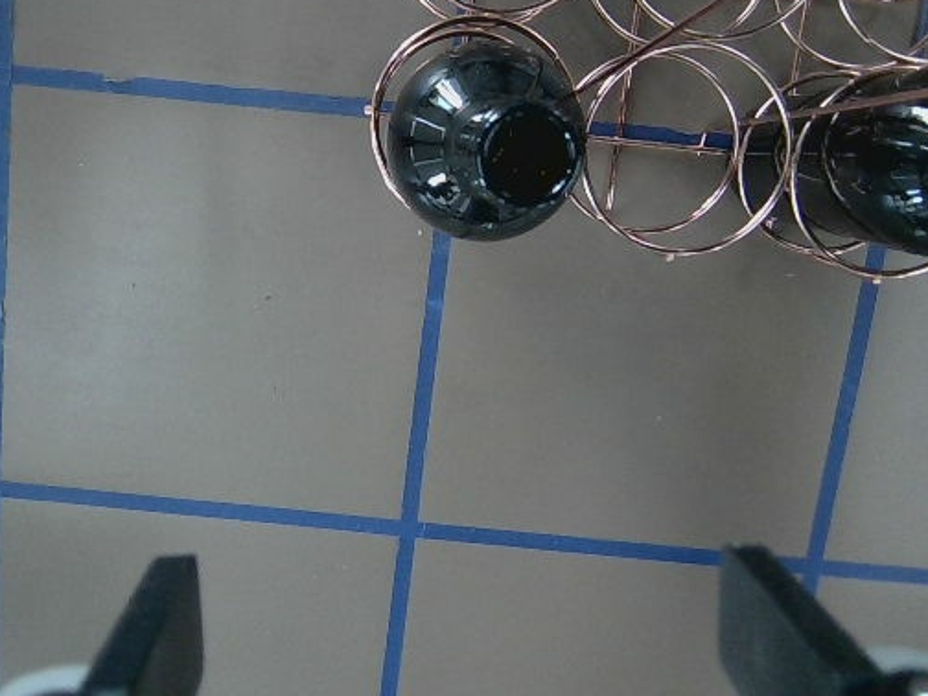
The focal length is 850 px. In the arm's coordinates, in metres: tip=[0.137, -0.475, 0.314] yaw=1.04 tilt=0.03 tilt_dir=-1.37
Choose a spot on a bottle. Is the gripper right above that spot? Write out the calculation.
Bottle: at (487, 124)
Spot straight below the gripper: (427, 293)
Error right in the image ≈ 0.012 m
Error up in the image ≈ 0.085 m
Image right, in the arm's axes = (cos(yaw), sin(yaw)) = (cos(1.04), sin(1.04)) = (0.506, 0.862)
Image up, in the arm's axes = (-sin(yaw), cos(yaw)) = (-0.862, 0.506)
Move = error right * image right + error up * image up = 0.012 * (0.506, 0.862) + 0.085 * (-0.862, 0.506) = (-0.067, 0.053) m
Target = tip + move = (0.137, -0.475) + (-0.067, 0.053) = (0.070, -0.422) m
Distance to move = sqrt((-0.067)^2 + 0.053^2) = 0.085 m
Lined up (within 0.02 m)? 0.085 >= 0.02, so no
